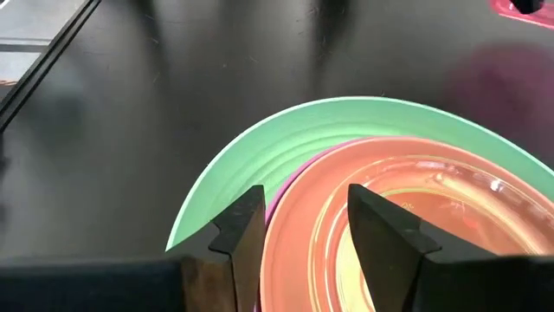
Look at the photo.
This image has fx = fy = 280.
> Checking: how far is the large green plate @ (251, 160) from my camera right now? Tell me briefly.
Looks like 19.5 centimeters.
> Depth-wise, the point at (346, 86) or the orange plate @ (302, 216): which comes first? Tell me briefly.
I'd say the orange plate @ (302, 216).
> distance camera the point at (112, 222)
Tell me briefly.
Roughly 20.6 centimeters.
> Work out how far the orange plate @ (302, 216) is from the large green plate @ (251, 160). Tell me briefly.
Best guess: 5.6 centimeters.
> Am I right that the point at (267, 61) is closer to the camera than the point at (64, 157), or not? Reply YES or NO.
NO
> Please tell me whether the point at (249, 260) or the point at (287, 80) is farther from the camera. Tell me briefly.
That would be the point at (287, 80).
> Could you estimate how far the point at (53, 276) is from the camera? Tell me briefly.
About 3.5 centimeters from the camera.
